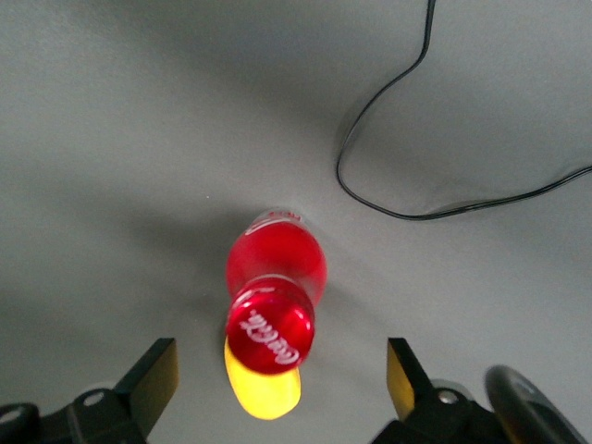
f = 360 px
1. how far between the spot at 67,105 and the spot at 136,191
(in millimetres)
79
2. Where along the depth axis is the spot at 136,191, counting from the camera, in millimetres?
271
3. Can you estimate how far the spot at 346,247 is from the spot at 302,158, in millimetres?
79
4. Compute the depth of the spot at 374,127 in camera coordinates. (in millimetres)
277
